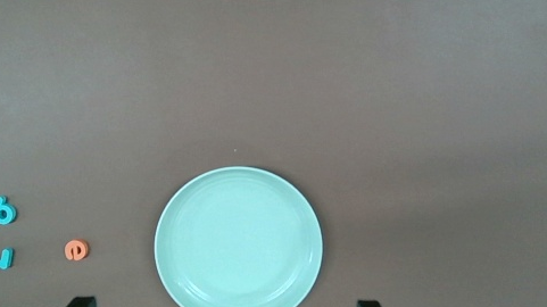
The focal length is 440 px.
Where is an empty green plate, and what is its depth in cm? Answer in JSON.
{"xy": [240, 249], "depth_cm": 54.2}
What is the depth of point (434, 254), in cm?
54.8
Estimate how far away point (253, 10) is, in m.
0.515
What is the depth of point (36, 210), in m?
0.536
